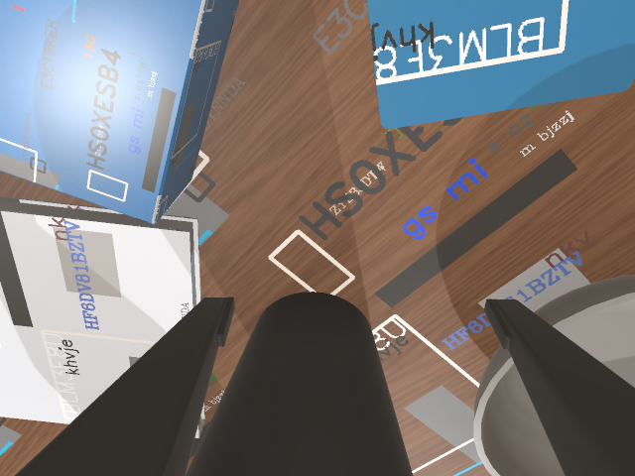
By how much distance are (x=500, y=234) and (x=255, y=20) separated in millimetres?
125

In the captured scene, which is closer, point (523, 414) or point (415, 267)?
point (415, 267)

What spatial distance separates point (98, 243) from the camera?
0.177 metres

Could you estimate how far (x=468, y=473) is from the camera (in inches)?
10.12

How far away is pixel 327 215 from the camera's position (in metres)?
0.179

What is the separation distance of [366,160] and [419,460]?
0.610ft

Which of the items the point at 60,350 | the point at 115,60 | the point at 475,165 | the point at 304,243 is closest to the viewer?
the point at 115,60

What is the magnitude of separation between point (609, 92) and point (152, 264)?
7.19 inches

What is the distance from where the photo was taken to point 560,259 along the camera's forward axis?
0.184 m

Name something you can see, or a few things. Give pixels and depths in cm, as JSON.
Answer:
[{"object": "card", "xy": [496, 55], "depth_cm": 14.6}, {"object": "bowl", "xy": [510, 405], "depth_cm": 21.1}, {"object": "cup", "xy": [306, 399], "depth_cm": 13.5}, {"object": "book", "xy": [85, 300], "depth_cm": 19.1}]

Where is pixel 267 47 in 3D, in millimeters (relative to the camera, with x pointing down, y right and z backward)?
(-66, -17, -149)

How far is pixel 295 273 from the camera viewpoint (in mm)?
194

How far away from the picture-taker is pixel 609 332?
197mm

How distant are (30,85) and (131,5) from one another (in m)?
0.038

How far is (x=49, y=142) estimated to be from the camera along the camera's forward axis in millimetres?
127

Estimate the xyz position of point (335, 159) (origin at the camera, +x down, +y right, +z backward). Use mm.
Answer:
(-30, 7, -167)

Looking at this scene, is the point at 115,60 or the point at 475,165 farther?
the point at 475,165

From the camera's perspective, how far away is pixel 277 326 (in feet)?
0.581
